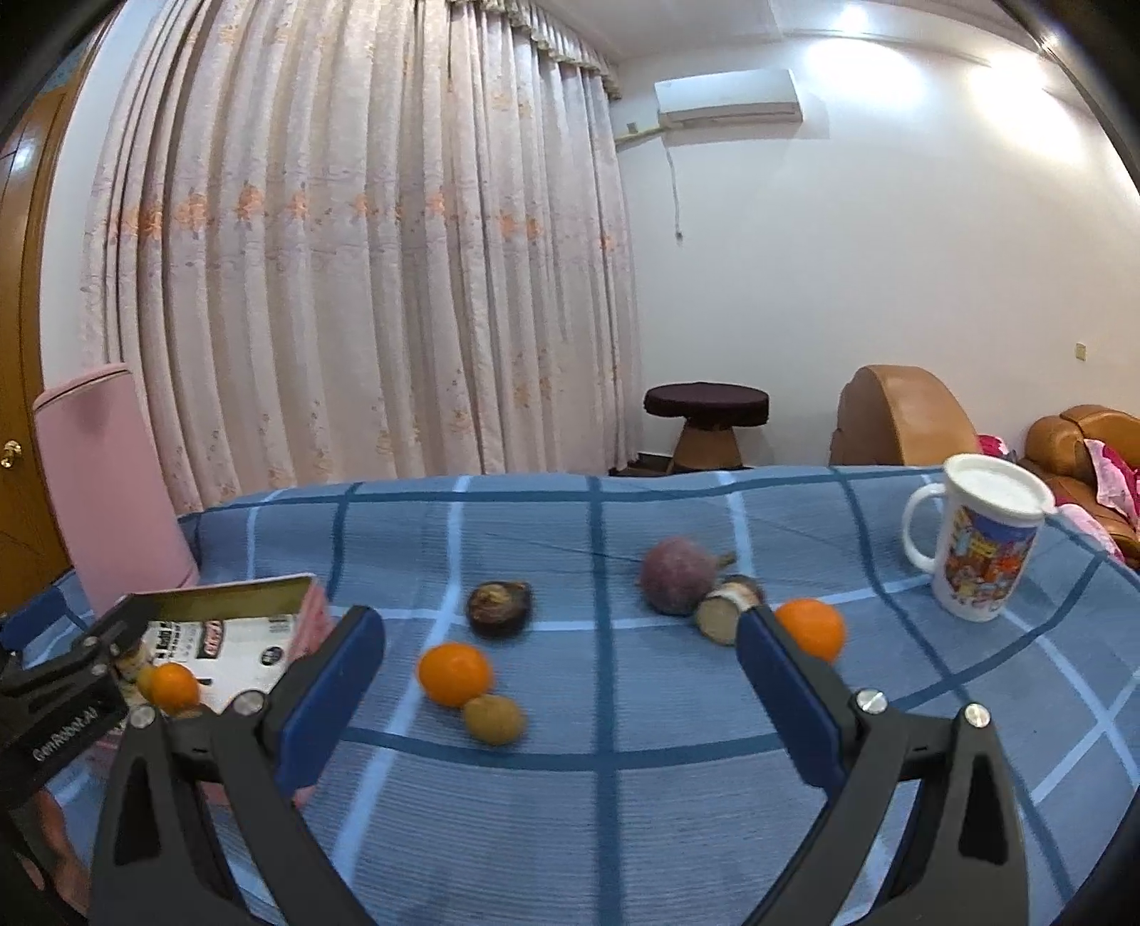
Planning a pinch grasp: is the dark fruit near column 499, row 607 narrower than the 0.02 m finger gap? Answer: no
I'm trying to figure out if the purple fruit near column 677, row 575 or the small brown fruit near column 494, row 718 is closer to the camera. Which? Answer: The small brown fruit, by the look of it.
